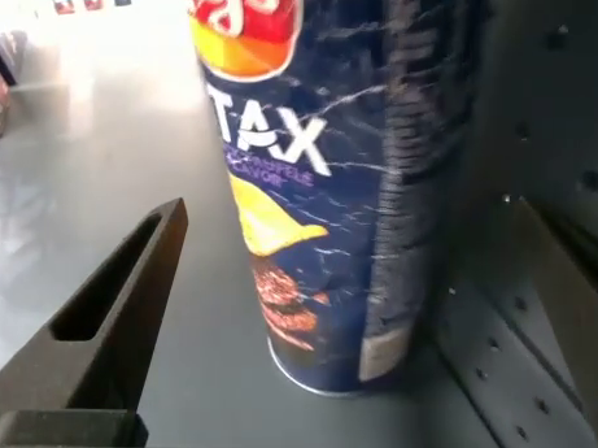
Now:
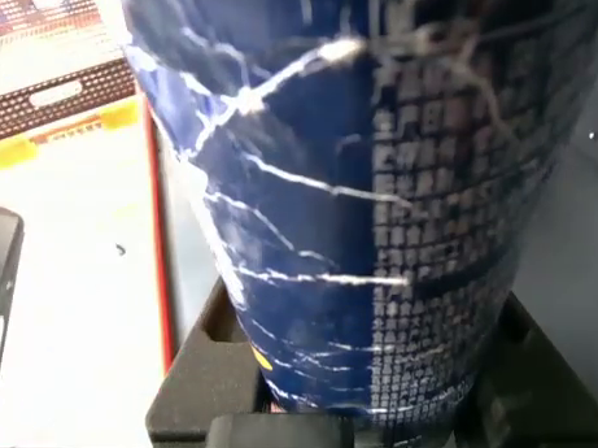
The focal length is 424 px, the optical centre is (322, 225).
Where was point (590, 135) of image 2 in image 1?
hidden
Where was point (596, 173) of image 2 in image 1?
hidden
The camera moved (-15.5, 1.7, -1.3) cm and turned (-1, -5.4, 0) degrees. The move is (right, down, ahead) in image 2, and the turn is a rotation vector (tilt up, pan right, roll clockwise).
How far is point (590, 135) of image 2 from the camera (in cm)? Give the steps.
Same point in image 1: hidden, so can't triangulate
Depth ≈ 27.4 cm
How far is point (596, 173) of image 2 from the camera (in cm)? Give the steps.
Same point in image 1: hidden, so can't triangulate
Depth ≈ 27.4 cm
